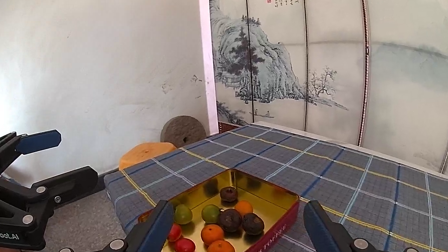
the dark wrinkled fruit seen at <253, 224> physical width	0.037 meters
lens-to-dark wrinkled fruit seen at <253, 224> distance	0.309 meters
